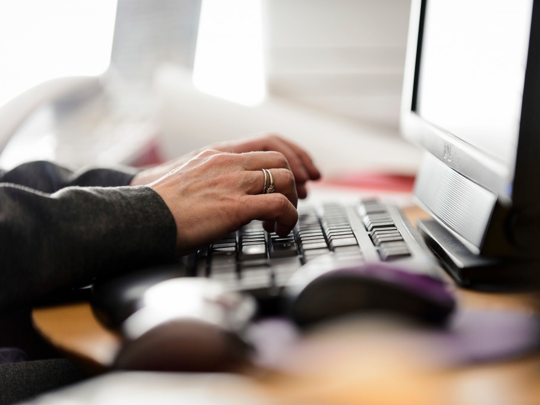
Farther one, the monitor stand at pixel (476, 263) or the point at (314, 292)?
monitor stand at pixel (476, 263)

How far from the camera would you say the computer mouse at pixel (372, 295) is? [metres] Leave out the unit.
0.467

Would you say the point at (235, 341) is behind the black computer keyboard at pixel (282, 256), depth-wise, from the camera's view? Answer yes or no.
No.

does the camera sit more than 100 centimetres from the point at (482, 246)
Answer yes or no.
No.

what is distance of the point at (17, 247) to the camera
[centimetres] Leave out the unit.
55.2

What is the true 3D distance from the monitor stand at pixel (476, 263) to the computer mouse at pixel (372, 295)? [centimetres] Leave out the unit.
13.5

